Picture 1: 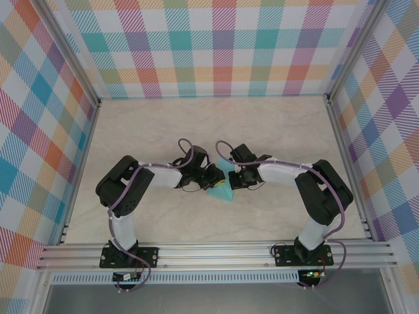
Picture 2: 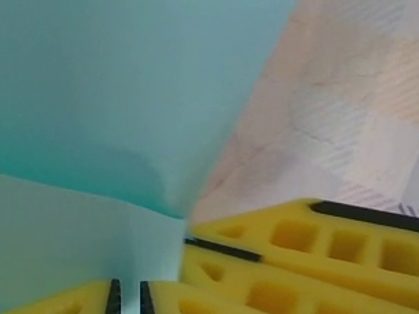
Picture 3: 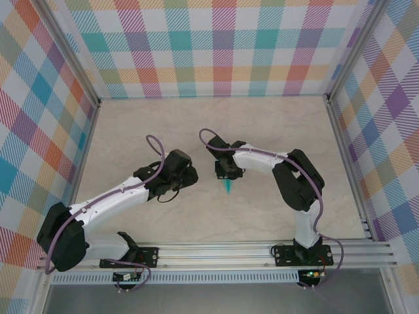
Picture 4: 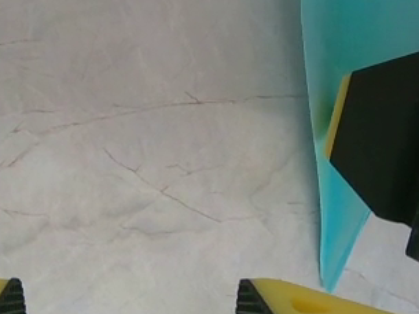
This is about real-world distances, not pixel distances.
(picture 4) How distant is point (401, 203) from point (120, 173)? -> ~9.9 cm.
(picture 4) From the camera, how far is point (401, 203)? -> ~19.0 cm.
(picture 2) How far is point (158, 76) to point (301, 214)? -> ~5.7 cm.
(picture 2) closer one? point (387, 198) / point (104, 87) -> Point (104, 87).
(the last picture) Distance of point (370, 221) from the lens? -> ~28.1 cm.
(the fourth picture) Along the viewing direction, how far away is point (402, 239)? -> ~29.3 cm.
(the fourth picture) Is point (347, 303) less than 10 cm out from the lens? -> Yes.
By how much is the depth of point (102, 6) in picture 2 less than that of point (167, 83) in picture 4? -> 13.5 cm.
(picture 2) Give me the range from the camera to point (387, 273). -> ~12.5 cm.
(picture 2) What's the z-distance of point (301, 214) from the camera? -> ~14.1 cm.
